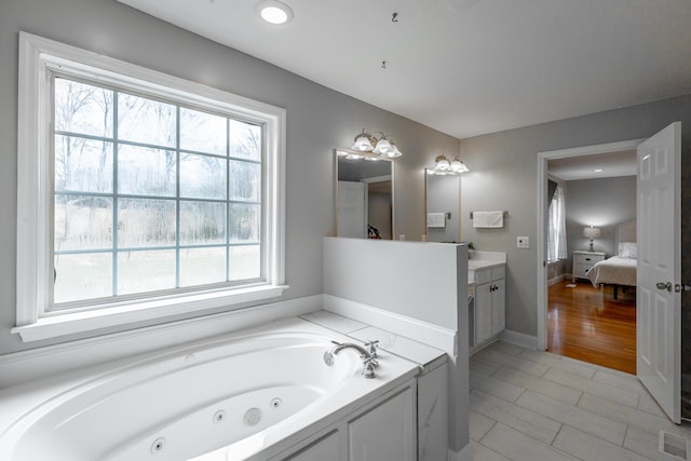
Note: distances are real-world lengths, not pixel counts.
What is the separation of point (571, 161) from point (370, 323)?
4.81m

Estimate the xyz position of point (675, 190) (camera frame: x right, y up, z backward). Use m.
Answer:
(2.14, 0.26, -2.01)

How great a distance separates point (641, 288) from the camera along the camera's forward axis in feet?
8.27

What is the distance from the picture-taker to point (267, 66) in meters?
2.12

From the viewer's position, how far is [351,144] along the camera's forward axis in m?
2.64

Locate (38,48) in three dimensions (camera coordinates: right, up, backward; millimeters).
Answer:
(-1350, 802, -1361)

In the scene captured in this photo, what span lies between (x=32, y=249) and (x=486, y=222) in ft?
12.3

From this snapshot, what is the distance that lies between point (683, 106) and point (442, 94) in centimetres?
192

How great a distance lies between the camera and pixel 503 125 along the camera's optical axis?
333cm

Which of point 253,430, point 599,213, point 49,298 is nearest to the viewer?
point 49,298

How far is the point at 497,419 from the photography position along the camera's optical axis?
211 centimetres

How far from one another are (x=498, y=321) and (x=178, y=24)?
3.67 metres

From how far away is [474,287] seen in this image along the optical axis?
9.66 ft

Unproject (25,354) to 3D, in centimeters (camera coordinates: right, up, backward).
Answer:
(-142, -55, -137)

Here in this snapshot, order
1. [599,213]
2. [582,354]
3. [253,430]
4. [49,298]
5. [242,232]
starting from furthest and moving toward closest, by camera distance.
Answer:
[599,213]
[582,354]
[242,232]
[253,430]
[49,298]

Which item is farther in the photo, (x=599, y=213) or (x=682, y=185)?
(x=599, y=213)

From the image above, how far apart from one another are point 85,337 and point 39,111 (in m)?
1.07

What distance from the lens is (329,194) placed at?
8.20ft

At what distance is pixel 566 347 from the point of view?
3.28 meters

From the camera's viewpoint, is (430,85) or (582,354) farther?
(582,354)

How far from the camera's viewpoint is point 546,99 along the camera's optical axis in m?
2.63

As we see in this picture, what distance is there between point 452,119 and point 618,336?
3.16m
